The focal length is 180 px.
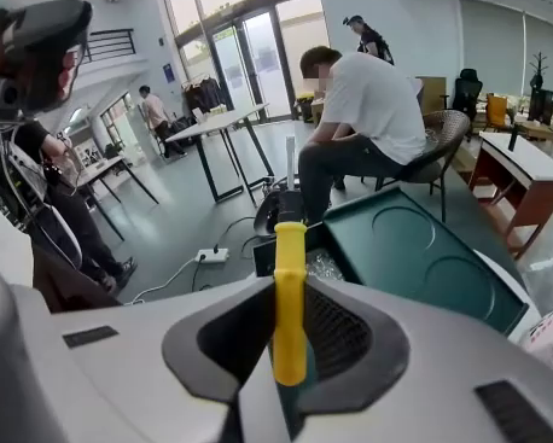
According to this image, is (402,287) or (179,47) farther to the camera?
(179,47)

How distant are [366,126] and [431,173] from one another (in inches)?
17.34

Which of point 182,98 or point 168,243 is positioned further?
point 182,98

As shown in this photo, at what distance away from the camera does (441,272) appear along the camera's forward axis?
0.532ft

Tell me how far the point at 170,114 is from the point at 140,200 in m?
3.165

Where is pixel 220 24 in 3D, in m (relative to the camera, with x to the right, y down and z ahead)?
(-1.333, -4.128, 2.510)

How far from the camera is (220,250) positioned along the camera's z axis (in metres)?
1.354

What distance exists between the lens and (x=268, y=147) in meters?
2.729

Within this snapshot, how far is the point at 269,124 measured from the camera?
147.63 inches

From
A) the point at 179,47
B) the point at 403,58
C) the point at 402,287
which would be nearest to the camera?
the point at 402,287

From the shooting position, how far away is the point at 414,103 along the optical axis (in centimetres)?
60.5

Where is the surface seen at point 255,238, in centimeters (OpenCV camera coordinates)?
(-15.8, 12.8, 137.9)

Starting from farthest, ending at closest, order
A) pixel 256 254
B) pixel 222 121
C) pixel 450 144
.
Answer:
1. pixel 222 121
2. pixel 450 144
3. pixel 256 254

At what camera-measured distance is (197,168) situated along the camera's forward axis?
2789 millimetres

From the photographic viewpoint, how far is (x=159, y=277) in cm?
133.8

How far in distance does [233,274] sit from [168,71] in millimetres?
5209

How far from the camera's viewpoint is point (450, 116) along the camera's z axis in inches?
25.42

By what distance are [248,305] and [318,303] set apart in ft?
0.113

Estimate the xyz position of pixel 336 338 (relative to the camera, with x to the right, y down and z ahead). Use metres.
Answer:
(0.027, 0.056, 0.078)

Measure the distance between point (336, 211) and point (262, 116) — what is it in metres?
4.328

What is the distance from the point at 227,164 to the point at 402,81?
236.8cm

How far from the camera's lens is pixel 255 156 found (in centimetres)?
256.3

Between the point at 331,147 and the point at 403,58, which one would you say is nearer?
the point at 331,147
